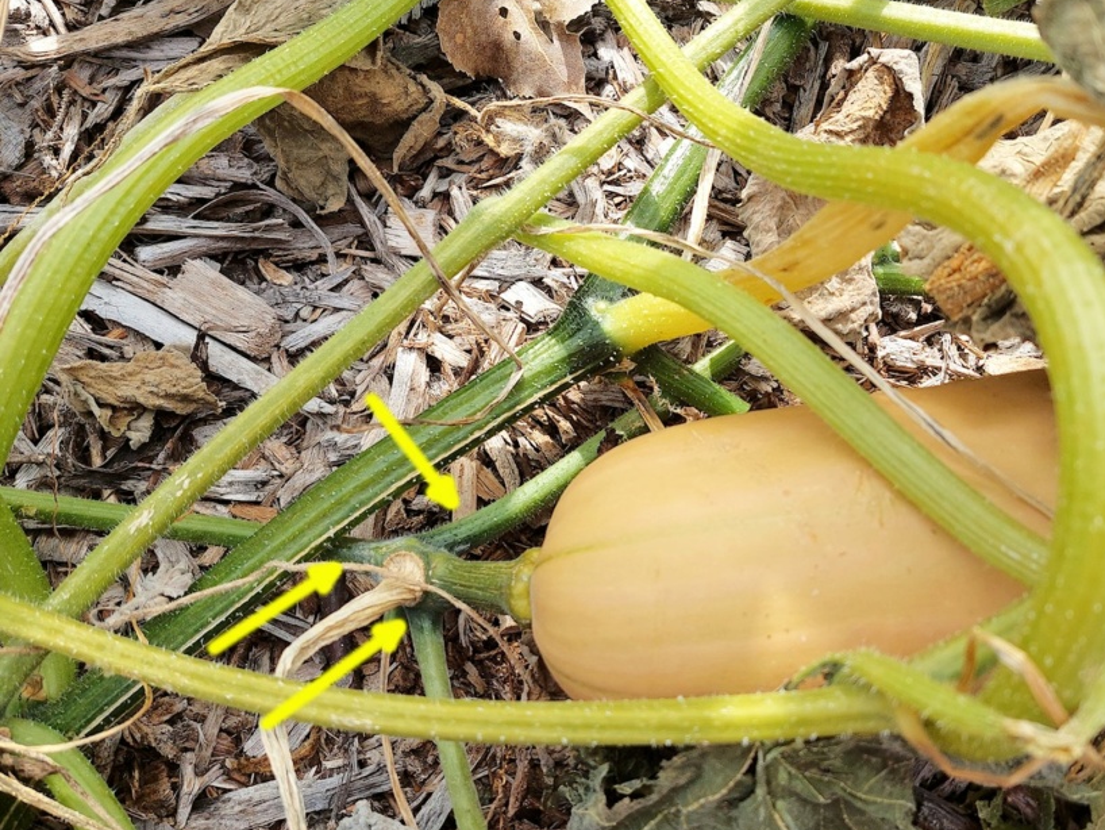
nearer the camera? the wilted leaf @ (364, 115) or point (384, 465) Point (384, 465) is nearer the lens.
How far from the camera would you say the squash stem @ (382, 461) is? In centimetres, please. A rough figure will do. About 49 cm from the camera.
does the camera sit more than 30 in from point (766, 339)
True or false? False
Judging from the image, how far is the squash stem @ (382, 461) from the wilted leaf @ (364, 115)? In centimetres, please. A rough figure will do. That's roughly 15 cm.
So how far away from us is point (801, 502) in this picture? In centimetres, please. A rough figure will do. Estimated at 44 cm.
